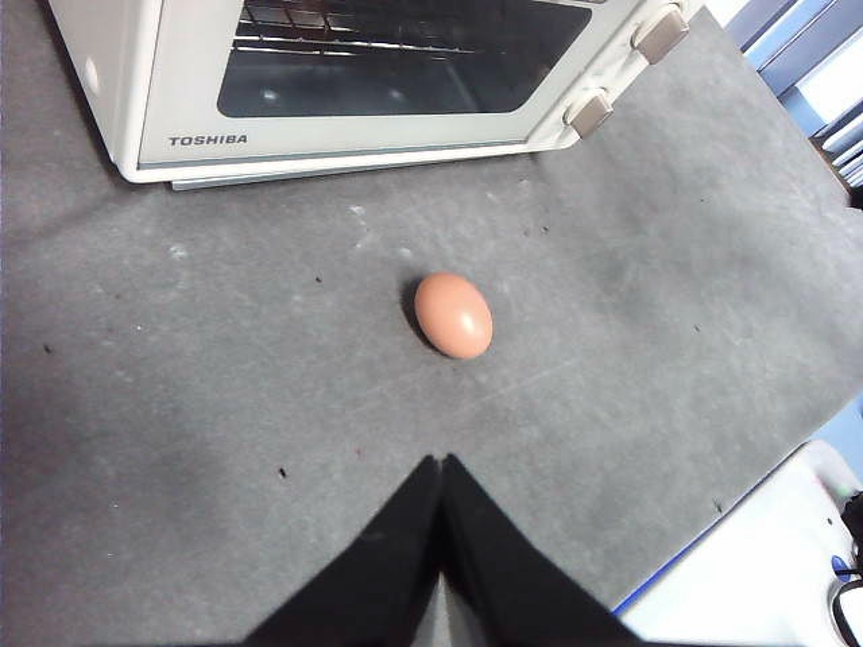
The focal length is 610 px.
Query: remaining fingertip advance to the toaster oven @ <208, 90>?
Result: Around 7.9 inches to go.
Query: In which direction and by how much should the end effector translate sideways to align with the toaster oven @ <208, 90>?
Result: Best guess: 4.3 inches left.
Query: Hey, is the egg @ <453, 316> within 20 inches of your fingertips right now?
Result: Yes
Query: Do the fingers need to come up or go down in the wrist cam's view to aim at the toaster oven @ <208, 90>?
Result: Shift up, then it points at the toaster oven @ <208, 90>.
